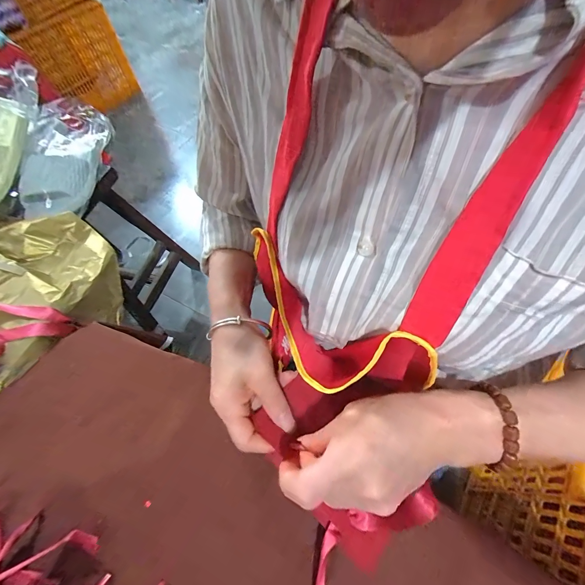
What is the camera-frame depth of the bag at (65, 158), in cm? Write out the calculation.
Opposite edges: (72, 99), (40, 218)
Real size across the view ≈ 24.5 cm
Size in pixels = √((72 - 40)² + (218 - 99)²) = 123 px
Focal length ≈ 290 px
Depth = focal length × real size / size in pixels = 290 × 24.5 / 123 = 57.8 cm
